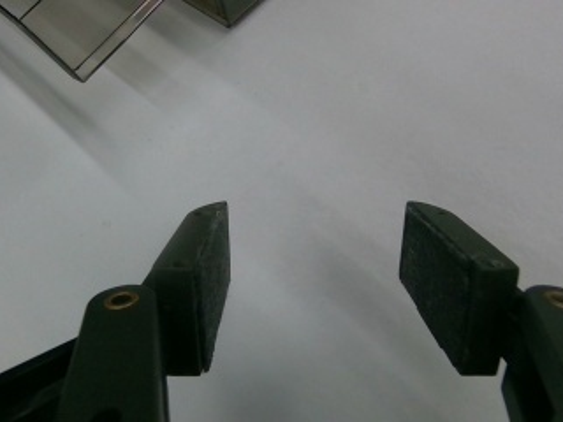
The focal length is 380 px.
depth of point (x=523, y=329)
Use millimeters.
65 millimeters.
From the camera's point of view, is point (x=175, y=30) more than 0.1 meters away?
Yes.
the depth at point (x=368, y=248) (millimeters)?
144 millimeters.
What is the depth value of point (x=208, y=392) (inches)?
5 inches.
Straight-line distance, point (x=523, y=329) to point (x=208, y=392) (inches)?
4 inches.
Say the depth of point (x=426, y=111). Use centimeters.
16 centimeters.
